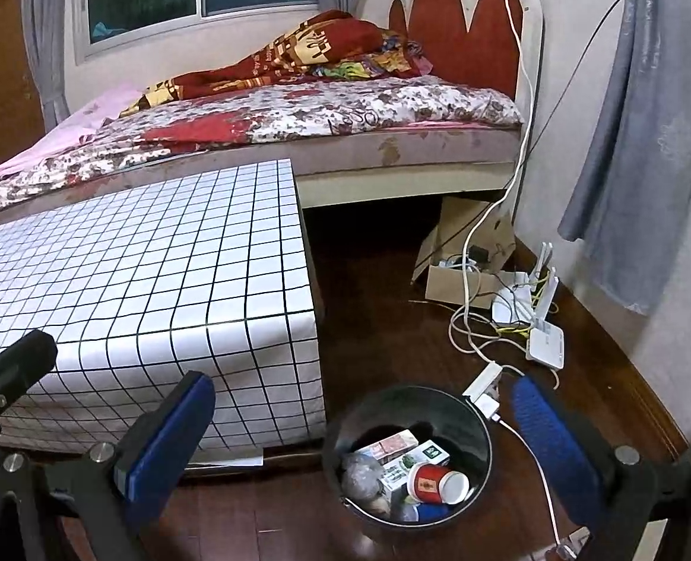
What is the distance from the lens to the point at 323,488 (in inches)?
24.66

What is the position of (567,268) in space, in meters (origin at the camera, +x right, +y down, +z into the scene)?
(0.652, -0.033, 0.930)

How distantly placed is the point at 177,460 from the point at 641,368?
0.985 m

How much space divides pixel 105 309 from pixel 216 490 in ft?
1.424

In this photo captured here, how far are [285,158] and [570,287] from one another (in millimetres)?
878

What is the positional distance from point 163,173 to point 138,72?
1.619 meters

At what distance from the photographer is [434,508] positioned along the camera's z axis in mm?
527

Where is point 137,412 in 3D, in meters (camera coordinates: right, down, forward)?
(-0.295, 0.187, 0.430)

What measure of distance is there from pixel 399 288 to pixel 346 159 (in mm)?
423

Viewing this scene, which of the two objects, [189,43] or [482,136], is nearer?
[482,136]

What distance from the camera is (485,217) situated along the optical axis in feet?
3.627

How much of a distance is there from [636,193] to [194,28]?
2339mm

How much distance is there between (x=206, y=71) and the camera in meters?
1.575

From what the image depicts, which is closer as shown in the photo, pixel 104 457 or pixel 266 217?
pixel 104 457

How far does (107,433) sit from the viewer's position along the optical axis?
1.479 ft

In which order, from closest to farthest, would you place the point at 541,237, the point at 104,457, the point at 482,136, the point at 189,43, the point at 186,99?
the point at 104,457
the point at 482,136
the point at 541,237
the point at 186,99
the point at 189,43

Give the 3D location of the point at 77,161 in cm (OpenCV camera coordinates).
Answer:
(-73.2, -31.4, 75.2)

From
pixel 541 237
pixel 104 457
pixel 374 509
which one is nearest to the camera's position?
pixel 104 457

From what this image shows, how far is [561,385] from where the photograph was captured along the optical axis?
770mm

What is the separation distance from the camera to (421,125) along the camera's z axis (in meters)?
0.906

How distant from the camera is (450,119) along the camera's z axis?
0.913 metres

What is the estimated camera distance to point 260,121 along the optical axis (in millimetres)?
836

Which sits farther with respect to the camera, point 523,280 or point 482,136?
point 523,280
